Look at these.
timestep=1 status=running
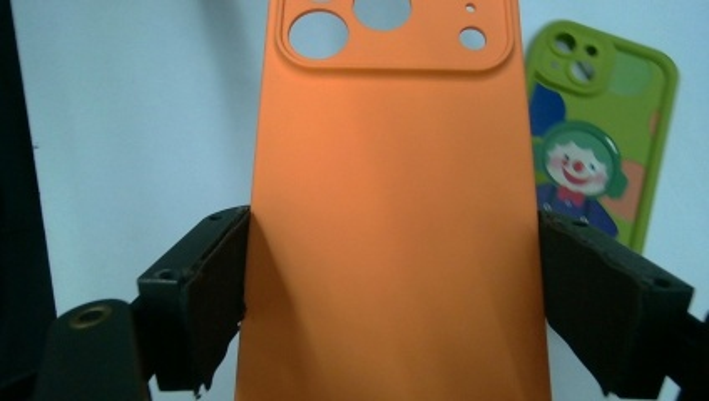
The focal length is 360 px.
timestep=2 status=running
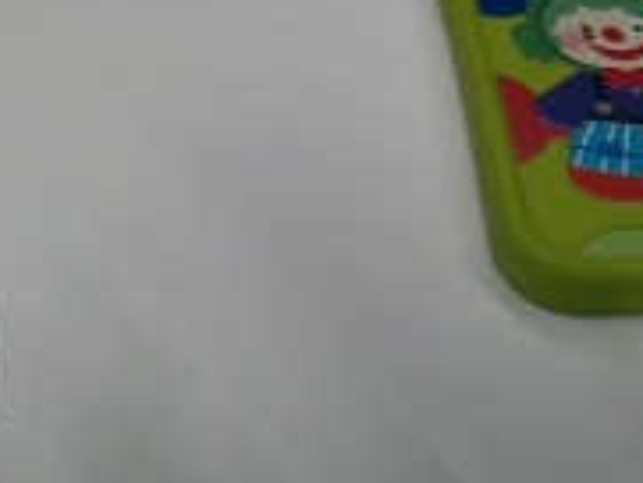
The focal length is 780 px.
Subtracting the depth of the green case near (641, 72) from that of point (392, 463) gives -45mm.
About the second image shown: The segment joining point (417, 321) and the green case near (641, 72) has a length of 84mm.
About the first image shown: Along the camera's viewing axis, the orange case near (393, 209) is 83mm out.
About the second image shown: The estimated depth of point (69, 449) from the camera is 137mm.
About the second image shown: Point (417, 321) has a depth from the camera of 154mm.
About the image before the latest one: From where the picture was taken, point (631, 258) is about 64mm away.
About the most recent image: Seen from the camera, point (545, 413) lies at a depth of 143mm.
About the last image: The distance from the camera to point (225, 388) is 145mm.
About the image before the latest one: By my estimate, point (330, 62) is 90mm from the camera.
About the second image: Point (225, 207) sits 170mm from the camera.
